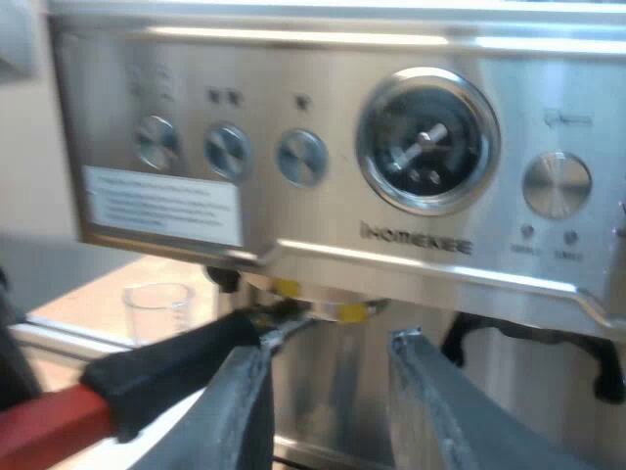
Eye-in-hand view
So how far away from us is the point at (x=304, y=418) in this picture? Looking through the camera, the point at (x=304, y=418) is about 39.0 centimeters away.
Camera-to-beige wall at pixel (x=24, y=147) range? From where the picture was taken, the beige wall at pixel (x=24, y=147) is about 136.9 centimeters away.
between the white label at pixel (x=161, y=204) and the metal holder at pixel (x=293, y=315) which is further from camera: Between the white label at pixel (x=161, y=204) and the metal holder at pixel (x=293, y=315), the more distant from the lens is the metal holder.
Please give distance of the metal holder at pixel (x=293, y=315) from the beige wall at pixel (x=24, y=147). Measured in 3D, the distance from the metal holder at pixel (x=293, y=315) to the beige wall at pixel (x=24, y=147) is 129.2 centimeters.
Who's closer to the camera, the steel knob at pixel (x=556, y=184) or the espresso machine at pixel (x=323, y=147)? From the camera's viewpoint, the closer of the steel knob at pixel (x=556, y=184) and the espresso machine at pixel (x=323, y=147) is the steel knob.
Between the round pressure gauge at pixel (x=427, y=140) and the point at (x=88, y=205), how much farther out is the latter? The extra depth of the point at (x=88, y=205) over the round pressure gauge at pixel (x=427, y=140) is 6.4 centimeters.
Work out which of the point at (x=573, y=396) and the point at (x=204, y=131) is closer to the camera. Of the point at (x=573, y=396) and the point at (x=204, y=131), the camera is closer to the point at (x=204, y=131).
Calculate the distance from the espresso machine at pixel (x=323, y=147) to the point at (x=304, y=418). Between the espresso machine at pixel (x=323, y=147) and the point at (x=304, y=418), the distance is 23.3 centimeters.
